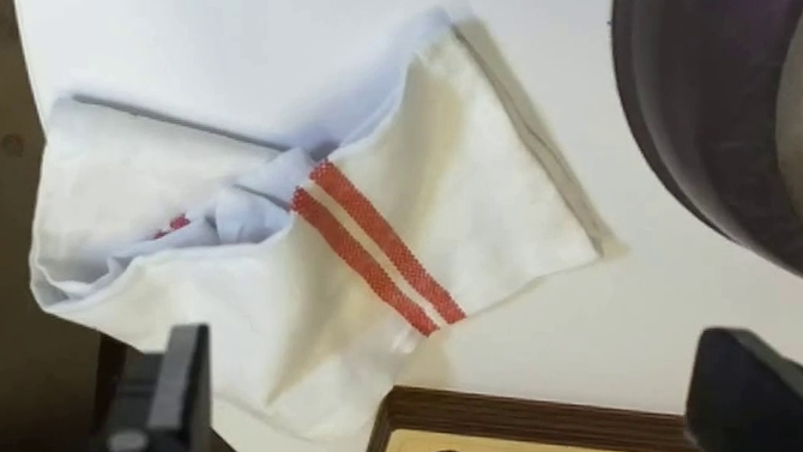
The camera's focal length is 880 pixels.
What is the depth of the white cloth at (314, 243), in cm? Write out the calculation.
Actual size ~ 22.4 cm
Opposite edges: (39, 301), (558, 192)
Size in the image = sqrt((558 - 39)**2 + (301 - 192)**2) = 530 px
Distance = focal length * actual size / size in the image = 880 * 22.4 / 530 = 37.2 cm
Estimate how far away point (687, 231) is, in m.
0.385
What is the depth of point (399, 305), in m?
0.392
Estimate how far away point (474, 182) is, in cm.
36.1
